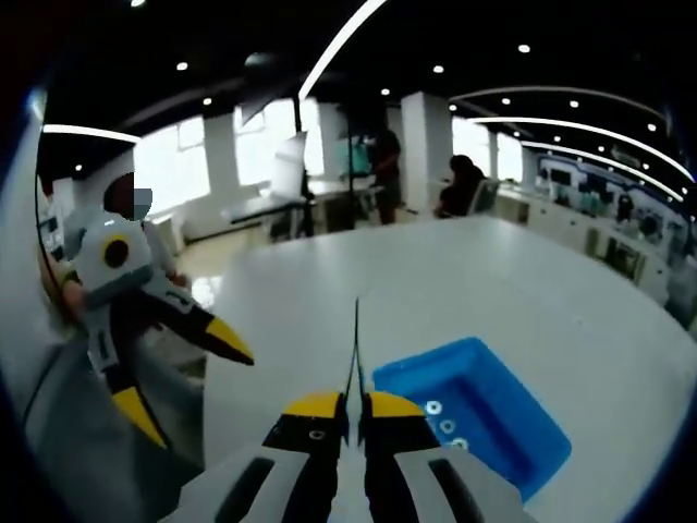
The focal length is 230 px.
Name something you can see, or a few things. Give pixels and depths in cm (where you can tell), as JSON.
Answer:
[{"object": "tweezers", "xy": [356, 349]}, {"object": "blue container", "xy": [479, 418], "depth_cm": 17.8}]

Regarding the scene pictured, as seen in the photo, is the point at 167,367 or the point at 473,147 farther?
the point at 473,147

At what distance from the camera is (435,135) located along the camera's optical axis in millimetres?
3148

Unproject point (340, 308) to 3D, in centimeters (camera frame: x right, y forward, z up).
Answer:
(-1.8, 37.7, -4.8)

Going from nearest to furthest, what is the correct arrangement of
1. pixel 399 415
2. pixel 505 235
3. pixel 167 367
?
pixel 399 415 < pixel 167 367 < pixel 505 235

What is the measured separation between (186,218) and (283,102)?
266.3 centimetres

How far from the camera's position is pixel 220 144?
9.718 ft

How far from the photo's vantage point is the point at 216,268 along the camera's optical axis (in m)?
2.380

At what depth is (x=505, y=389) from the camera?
167 mm

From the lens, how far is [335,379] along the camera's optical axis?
25.0cm

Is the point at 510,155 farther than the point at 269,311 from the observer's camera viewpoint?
Yes

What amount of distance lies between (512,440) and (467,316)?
220mm

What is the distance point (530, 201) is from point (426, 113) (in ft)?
7.337

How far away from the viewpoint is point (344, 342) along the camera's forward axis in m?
0.307

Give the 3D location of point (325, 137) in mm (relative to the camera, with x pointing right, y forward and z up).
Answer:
(-474, 3593, 2563)

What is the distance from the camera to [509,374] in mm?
167

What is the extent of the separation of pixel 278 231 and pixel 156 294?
2066 millimetres

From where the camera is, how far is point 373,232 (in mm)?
749
